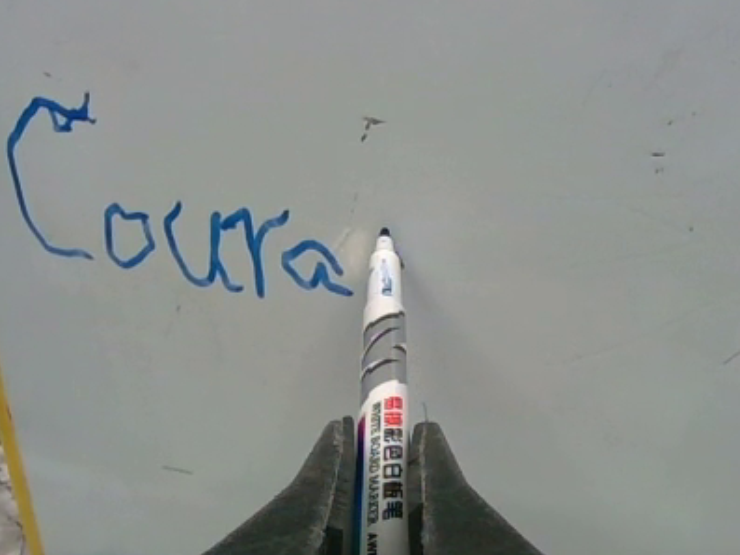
Give the 3D distance separating the point at 4,393 and the point at 58,209. (in millimeters) Just the number. Answer: 77
If I'm looking through this camera, how far away is the point at 222,421, in millimeters? Just the number. Answer: 235
camera distance: the point at 4,393 less than the point at 478,313? Answer yes or no. Answer: no
Can you measure the point at 222,421 to the point at 534,406, in millimeters? Just the number. Answer: 100
What's the depth to the point at 58,209, in millimeters? Just the number. Answer: 225
Tell me how far it is between the point at 306,153 and the point at 416,114. (in millimeters) Just the number. Answer: 31
